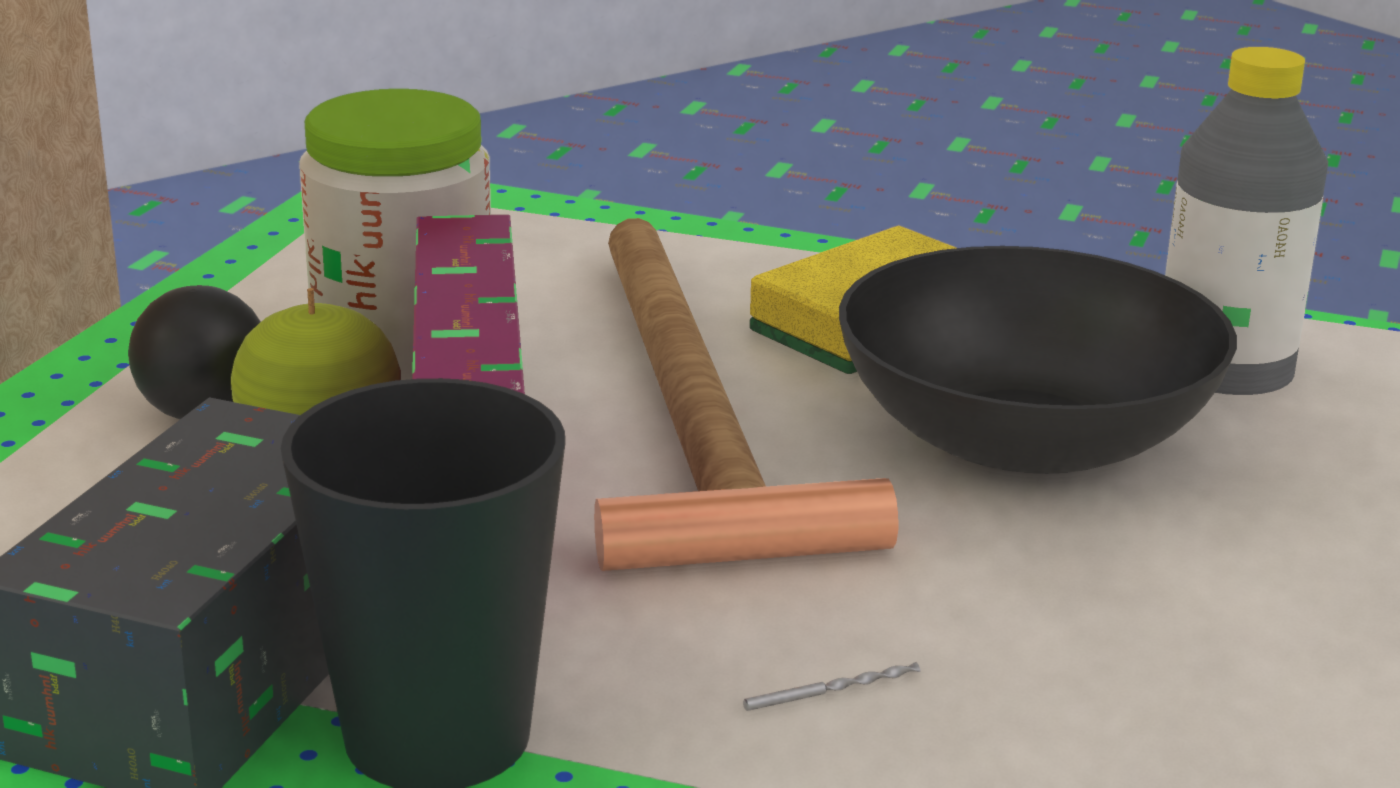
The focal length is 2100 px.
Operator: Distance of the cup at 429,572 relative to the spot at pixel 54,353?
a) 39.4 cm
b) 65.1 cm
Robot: a
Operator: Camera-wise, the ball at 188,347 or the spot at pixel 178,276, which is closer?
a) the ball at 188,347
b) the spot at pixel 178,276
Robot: a
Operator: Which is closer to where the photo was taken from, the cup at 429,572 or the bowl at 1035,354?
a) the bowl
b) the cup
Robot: b
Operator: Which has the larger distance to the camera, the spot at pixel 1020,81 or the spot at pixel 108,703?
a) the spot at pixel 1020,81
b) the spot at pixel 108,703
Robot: a
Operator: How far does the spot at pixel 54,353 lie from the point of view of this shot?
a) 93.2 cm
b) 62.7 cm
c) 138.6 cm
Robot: a
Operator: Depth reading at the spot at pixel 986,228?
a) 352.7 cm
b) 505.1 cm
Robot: a
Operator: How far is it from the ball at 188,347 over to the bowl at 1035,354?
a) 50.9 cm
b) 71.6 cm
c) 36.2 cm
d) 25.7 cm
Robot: c
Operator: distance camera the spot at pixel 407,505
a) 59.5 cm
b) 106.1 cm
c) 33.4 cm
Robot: a
